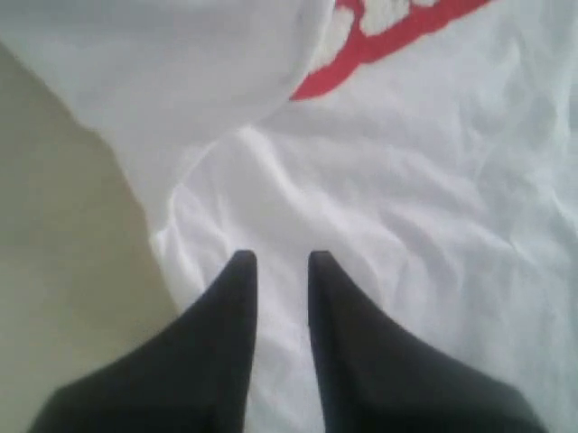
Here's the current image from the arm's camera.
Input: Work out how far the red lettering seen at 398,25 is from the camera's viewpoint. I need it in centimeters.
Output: 21.4 centimeters
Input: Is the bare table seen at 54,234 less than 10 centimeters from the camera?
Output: no
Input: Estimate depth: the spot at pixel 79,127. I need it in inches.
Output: 6.8 inches
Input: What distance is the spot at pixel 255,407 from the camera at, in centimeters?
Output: 20.8 centimeters
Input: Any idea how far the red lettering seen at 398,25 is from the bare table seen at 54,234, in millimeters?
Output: 178 millimeters
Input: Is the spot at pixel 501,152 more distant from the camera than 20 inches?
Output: no
